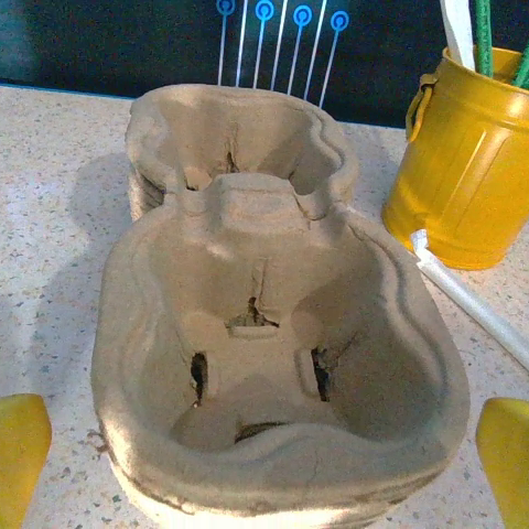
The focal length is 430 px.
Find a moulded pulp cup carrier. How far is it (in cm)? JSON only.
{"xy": [271, 342], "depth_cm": 16.8}
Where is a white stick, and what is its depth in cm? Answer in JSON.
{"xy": [501, 331], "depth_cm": 24.1}
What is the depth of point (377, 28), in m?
0.420
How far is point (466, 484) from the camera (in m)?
0.177
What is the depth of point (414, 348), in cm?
12.4
